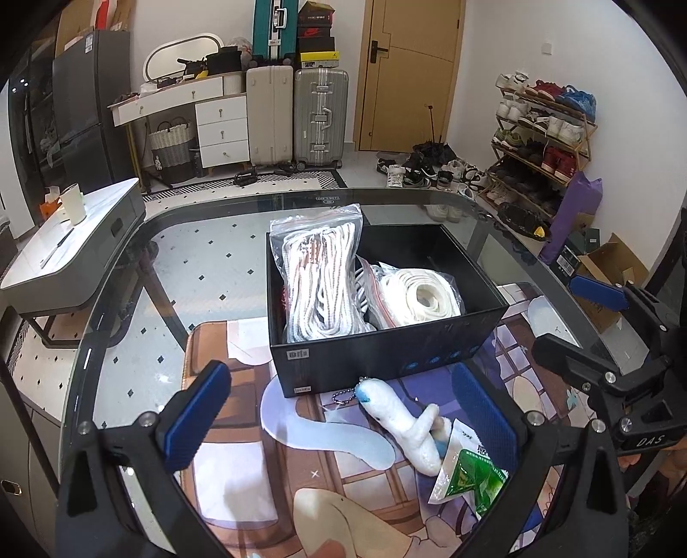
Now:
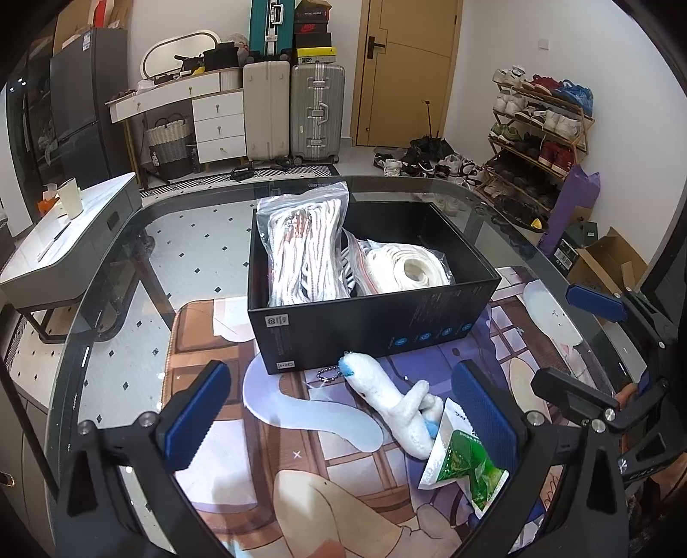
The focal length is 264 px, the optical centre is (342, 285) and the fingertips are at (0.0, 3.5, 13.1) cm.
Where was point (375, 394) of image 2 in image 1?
[389, 419]
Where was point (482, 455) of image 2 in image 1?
[486, 471]
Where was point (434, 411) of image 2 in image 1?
[443, 432]
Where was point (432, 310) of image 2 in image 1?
[442, 338]
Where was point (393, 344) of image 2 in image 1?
[405, 368]
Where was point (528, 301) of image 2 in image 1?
[532, 318]
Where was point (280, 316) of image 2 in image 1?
[301, 351]
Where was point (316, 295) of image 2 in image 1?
[332, 324]
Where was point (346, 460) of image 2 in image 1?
[361, 478]
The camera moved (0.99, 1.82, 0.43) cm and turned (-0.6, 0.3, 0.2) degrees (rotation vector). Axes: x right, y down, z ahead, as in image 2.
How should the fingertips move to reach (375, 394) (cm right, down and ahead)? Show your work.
Match in image 1: (389, 419)
Lens distortion: too large to triangulate
Estimated depth ≈ 15.0 cm
Right of the camera ≈ 2.0 cm
Down from the camera ≈ 6.6 cm
From the fingertips = (right, down, depth) - fingertips = (2.0, 6.6, 15.0) - (0.0, 3.5, 13.1) = (2.0, 3.1, 1.9) cm
Between the fingers? no
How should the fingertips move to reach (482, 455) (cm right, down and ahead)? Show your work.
Match in image 1: (486, 471)
Lens distortion: too large to triangulate
Estimated depth ≈ 11.4 cm
Right of the camera ≈ 8.2 cm
Down from the camera ≈ 9.9 cm
From the fingertips = (right, down, depth) - fingertips = (8.2, 9.9, 11.4) - (0.0, 3.5, 13.1) = (8.2, 6.4, -1.7) cm
Between the fingers? no
